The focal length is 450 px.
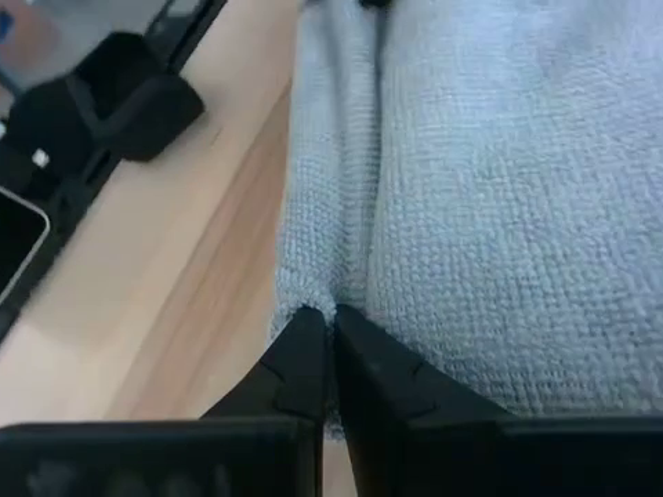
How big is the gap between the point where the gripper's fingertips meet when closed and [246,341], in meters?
0.026

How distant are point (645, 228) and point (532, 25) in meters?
0.064

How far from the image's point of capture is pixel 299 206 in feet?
0.371

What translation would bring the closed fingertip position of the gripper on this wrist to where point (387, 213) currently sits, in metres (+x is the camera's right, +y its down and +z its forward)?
(0.012, -0.027, -0.003)

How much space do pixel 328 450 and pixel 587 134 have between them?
0.092m

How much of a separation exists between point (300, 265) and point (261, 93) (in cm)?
8.3

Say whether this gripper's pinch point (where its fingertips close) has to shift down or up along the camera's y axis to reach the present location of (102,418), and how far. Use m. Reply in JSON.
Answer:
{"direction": "down", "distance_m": 0.031}

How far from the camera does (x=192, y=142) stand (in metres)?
0.161

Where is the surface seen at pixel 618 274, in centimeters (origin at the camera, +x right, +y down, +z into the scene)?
(5.5, 0.5, 9.1)

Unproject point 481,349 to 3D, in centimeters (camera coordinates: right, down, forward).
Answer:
(2.9, 2.0, 9.0)

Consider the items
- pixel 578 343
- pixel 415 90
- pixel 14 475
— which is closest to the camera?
pixel 14 475

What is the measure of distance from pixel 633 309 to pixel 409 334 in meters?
0.041

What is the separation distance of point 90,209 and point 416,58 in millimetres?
130

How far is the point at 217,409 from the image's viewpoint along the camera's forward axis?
0.060 meters

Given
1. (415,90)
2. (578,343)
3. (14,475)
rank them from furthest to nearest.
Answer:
(415,90)
(578,343)
(14,475)

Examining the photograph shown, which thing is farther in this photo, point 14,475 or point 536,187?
point 536,187

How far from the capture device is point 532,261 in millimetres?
95

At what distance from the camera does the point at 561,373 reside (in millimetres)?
86

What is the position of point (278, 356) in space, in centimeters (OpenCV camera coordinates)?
(-0.9, 1.9, 7.7)

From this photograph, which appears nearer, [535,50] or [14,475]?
[14,475]

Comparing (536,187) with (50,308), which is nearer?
(536,187)

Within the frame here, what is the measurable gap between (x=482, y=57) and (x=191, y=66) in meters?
0.118

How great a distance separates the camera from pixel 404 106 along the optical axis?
0.118m

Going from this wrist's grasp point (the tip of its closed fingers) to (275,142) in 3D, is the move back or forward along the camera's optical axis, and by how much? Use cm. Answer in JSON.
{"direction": "forward", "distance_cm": 3.7}

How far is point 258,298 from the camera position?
0.404 feet

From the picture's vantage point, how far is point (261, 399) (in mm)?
62

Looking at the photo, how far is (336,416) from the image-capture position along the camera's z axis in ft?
0.318
